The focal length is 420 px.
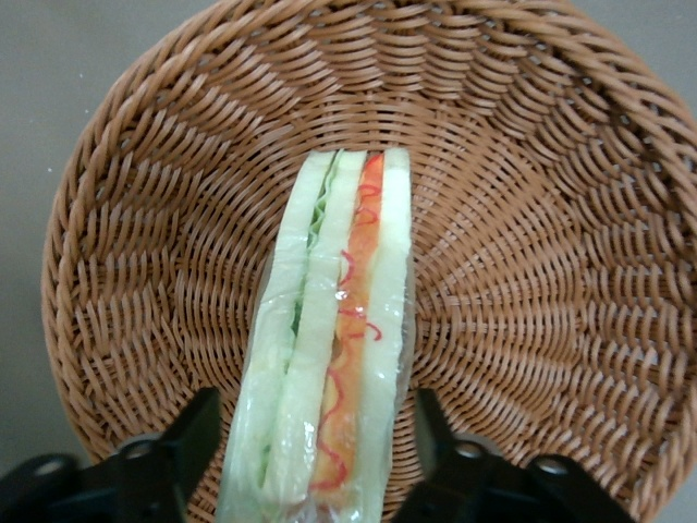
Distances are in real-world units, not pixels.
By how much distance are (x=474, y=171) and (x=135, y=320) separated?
0.186 meters

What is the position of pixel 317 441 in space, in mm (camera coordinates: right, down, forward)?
(-10, 50, 122)

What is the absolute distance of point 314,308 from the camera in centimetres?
14.1

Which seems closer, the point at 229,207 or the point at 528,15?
the point at 528,15

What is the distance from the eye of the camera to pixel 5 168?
23.1cm

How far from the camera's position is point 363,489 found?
12.1cm

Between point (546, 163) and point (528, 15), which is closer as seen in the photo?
point (528, 15)

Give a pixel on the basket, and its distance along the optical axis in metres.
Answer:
(153, 229), 0.210 metres

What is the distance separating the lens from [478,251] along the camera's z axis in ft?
0.690

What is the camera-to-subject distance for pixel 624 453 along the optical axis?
193 mm

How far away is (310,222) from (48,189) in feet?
0.559

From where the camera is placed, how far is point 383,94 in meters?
0.200

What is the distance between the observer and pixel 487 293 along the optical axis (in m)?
0.213

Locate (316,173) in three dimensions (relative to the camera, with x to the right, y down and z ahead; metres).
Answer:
(-0.014, -0.038, 0.174)

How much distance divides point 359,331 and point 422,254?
8.8 cm

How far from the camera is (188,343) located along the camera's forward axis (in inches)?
9.13

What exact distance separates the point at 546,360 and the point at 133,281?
8.43 inches

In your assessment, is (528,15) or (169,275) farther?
(169,275)
